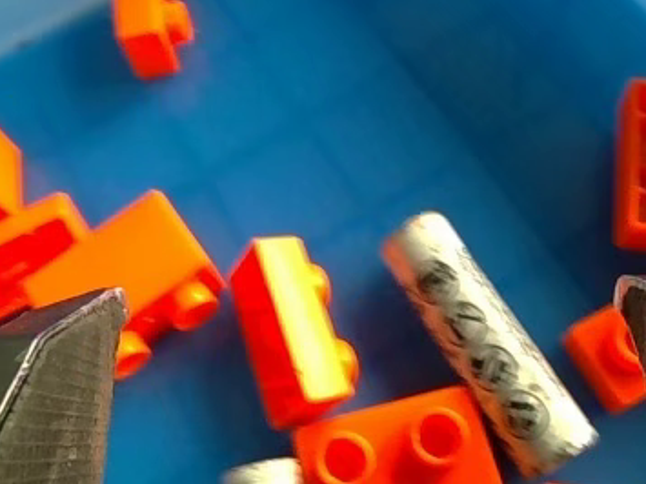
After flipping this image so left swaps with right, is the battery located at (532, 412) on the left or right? left
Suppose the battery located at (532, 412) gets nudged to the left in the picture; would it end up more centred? yes
